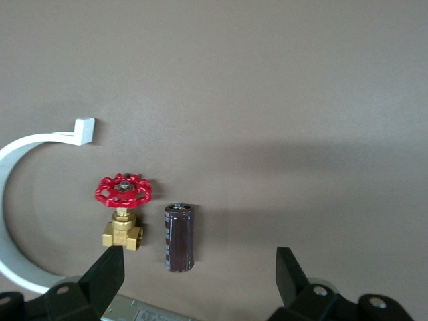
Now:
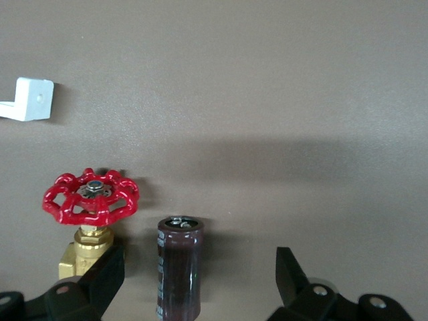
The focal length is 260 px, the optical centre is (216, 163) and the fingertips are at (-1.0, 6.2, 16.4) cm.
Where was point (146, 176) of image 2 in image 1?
[156, 178]
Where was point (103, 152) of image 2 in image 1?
[127, 162]
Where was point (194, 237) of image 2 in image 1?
[188, 215]
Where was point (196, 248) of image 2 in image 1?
[189, 222]
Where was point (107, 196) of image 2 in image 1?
[132, 190]
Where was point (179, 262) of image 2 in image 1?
[179, 231]
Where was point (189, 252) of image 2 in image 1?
[185, 225]
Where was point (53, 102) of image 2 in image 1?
[94, 131]
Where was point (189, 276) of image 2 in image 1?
[185, 240]
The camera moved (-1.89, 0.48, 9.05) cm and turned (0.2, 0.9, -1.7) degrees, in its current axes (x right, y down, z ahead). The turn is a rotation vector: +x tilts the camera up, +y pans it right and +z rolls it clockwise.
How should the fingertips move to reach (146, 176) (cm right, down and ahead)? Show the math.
Same point in image 1: (156, 178)
Lens distortion: small
Corrected for the turn = (156, 178) rotated by (-0.2, -0.9, 1.7) degrees = (151, 177)
Parallax in x = 151 - 146 = 5 px, too small to triangulate
Depth ≈ 18.0 cm
Right of the camera = (x - centre x) · depth / focal length = (146 - 216) · 18.0 / 260 = -4.8 cm
Down from the camera = (y - centre y) · depth / focal length = (176 - 163) · 18.0 / 260 = 0.9 cm
Offset = (right, down, depth) - fingertips = (-4.8, 0.9, 18.0) - (-1.0, 6.2, 16.4) = (-3.8, -5.3, 1.6) cm
Between the fingers? no
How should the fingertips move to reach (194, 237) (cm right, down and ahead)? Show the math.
Same point in image 1: (188, 215)
Lens distortion: small
Corrected for the turn = (188, 215) rotated by (-0.2, -0.9, 1.7) degrees = (182, 215)
Parallax in y = 215 - 237 = -22 px
Pixels from centre = 215 - 163 = 52 px
Depth = (focal length · move down - pixels from centre · move ahead) / parallax = (260 · 0.48 - 52 · 9.05) / (-22) = (124.8 - 470.6) / (-22) = -345.8 / (-22) = 15.7 cm
Right of the camera = (x - centre x) · depth / focal length = (194 - 216) · 15.7 / 260 = -1.3 cm
Down from the camera = (y - centre y) · depth / focal length = (237 - 163) · 15.7 / 260 = 4.5 cm
Offset = (right, down, depth) - fingertips = (-1.3, 4.5, 15.7) - (-1.0, 6.2, 16.4) = (-0.3, -1.7, -0.7) cm
Between the fingers? maybe
